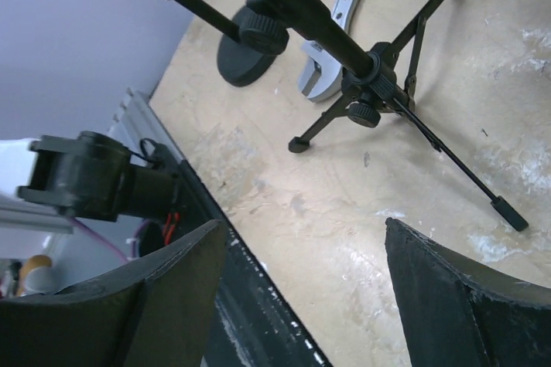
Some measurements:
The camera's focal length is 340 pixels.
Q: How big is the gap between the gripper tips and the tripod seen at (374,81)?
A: roughly 11.4cm
